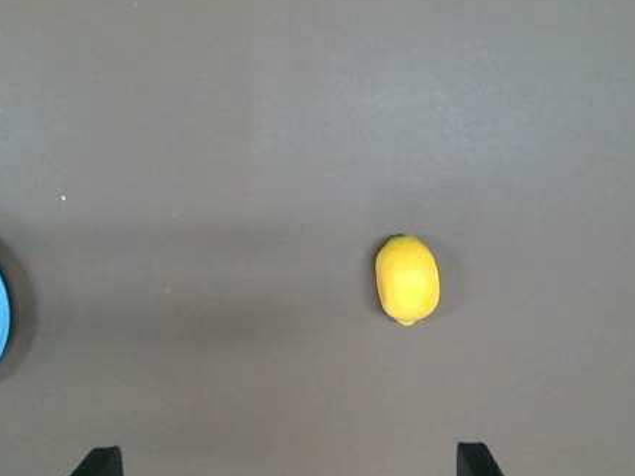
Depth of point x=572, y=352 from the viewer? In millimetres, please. roughly 605 millimetres
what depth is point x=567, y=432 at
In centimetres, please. roughly 61.8 centimetres
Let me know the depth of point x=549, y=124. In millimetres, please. roughly 573 millimetres
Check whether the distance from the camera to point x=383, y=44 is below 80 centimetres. yes
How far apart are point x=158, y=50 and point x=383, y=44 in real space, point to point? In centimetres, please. roughly 22.6 centimetres
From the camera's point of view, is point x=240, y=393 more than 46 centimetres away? yes
